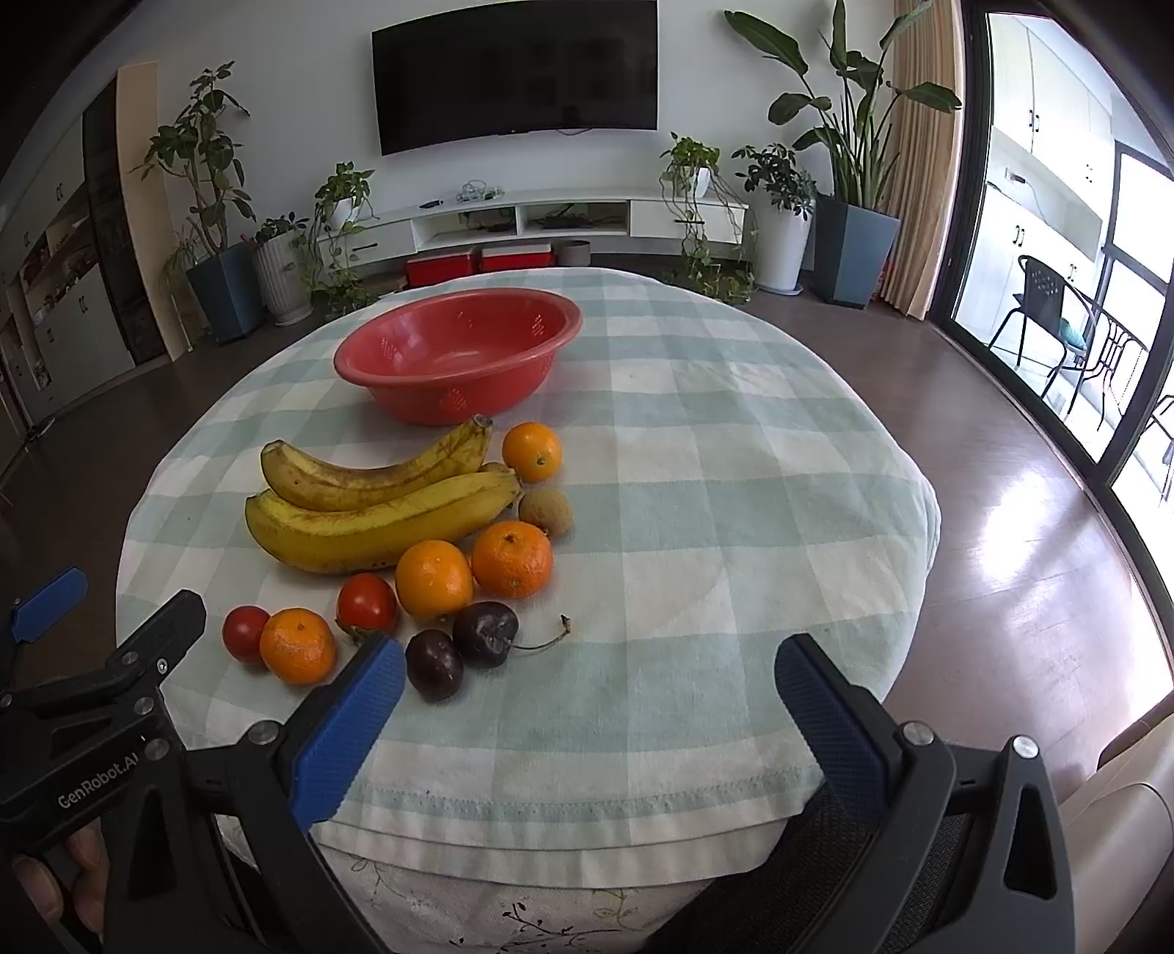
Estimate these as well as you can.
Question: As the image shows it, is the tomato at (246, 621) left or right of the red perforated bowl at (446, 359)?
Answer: Left

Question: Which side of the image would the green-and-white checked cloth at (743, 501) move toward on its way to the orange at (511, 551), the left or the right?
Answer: Left

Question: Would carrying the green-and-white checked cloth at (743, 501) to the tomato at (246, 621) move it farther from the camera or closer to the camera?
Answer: Closer

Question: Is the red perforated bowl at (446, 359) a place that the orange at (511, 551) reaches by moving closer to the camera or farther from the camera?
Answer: Farther

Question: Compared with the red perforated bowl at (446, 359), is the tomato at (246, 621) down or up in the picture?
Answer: Down

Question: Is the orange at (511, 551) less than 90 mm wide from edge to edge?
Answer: Yep

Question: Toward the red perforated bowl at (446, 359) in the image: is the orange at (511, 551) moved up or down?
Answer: Up

